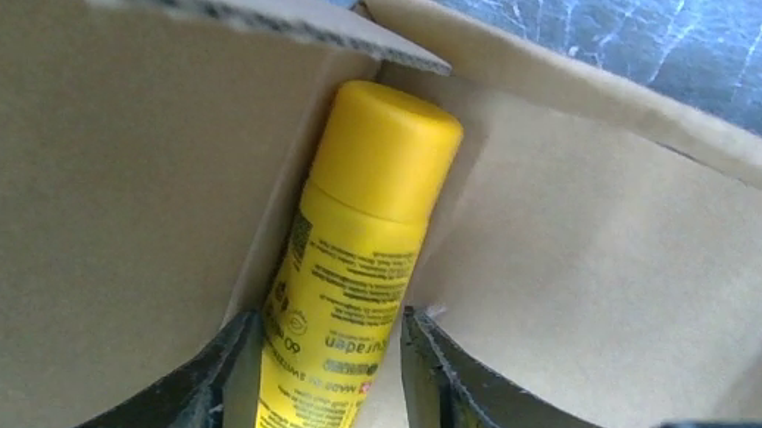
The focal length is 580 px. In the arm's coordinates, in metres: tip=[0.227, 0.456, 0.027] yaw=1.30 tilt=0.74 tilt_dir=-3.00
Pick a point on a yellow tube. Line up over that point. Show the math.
Yellow tube: at (390, 143)
Where the gripper would land: (331, 324)
Error right in the picture: about 0.018 m
Error up in the picture: about 0.047 m
Picture right, in the arm's axes = (cos(yaw), sin(yaw)) = (cos(1.30), sin(1.30)) = (0.267, 0.964)
Picture up, in the arm's axes = (-sin(yaw), cos(yaw)) = (-0.964, 0.267)
Move = error right * picture right + error up * picture up = 0.018 * (0.267, 0.964) + 0.047 * (-0.964, 0.267) = (-0.041, 0.030) m
New position = tip + move = (0.227, 0.456) + (-0.041, 0.030) = (0.186, 0.486) m
Distance to move = sqrt((-0.041)^2 + 0.030^2) = 0.051 m
Lined up before moving (within 0.02 m)? 0.051 >= 0.02, so no
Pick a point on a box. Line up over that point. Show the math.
Box: at (599, 216)
Where the gripper would land: (331, 324)
Error right in the picture: about 0.062 m
Error up in the picture: about 0.030 m
Picture right, in the arm's axes = (cos(yaw), sin(yaw)) = (cos(1.30), sin(1.30)) = (0.267, 0.964)
Picture up, in the arm's axes = (-sin(yaw), cos(yaw)) = (-0.964, 0.267)
Move = error right * picture right + error up * picture up = 0.062 * (0.267, 0.964) + 0.030 * (-0.964, 0.267) = (-0.012, 0.068) m
New position = tip + move = (0.227, 0.456) + (-0.012, 0.068) = (0.215, 0.524) m
Distance to move = sqrt((-0.012)^2 + 0.068^2) = 0.069 m
Lined up before moving (within 0.02 m)? 0.069 >= 0.02, so no
